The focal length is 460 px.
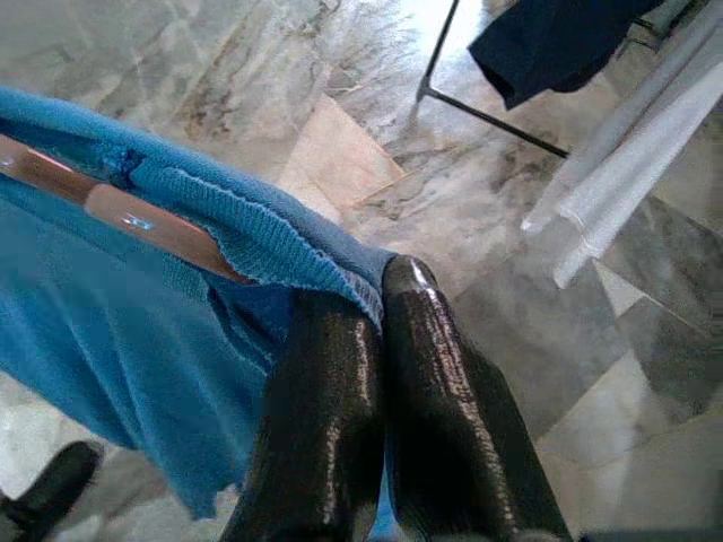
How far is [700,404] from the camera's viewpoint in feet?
2.98

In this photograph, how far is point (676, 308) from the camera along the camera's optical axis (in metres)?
1.00

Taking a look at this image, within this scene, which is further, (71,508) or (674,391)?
(674,391)

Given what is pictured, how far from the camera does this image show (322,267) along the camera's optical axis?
7.3cm

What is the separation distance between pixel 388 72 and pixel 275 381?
52.38 inches

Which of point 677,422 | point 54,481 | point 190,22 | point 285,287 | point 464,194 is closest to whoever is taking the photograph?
point 285,287

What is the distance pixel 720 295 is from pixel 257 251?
4.133 feet

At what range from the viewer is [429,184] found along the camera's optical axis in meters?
1.09

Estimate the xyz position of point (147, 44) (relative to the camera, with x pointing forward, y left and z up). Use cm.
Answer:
(120.6, 57.1, 59.3)

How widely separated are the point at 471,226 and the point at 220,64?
782 millimetres

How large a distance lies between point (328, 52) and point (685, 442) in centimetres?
125.1

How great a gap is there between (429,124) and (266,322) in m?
1.18

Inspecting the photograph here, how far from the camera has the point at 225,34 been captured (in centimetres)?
126.3

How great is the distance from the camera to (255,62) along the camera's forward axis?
1222 mm

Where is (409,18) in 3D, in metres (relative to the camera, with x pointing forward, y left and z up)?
(1.398, -0.148, 0.766)

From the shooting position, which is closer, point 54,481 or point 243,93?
point 54,481

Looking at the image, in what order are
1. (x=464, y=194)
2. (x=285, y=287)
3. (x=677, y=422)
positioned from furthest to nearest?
(x=464, y=194)
(x=677, y=422)
(x=285, y=287)

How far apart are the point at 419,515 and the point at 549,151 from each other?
4.137 ft

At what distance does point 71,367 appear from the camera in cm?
18.9

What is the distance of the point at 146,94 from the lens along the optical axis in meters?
1.12

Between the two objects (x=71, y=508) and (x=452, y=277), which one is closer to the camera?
(x=71, y=508)

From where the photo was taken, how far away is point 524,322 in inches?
37.09

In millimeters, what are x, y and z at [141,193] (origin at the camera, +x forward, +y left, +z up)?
(87, 42, 14)
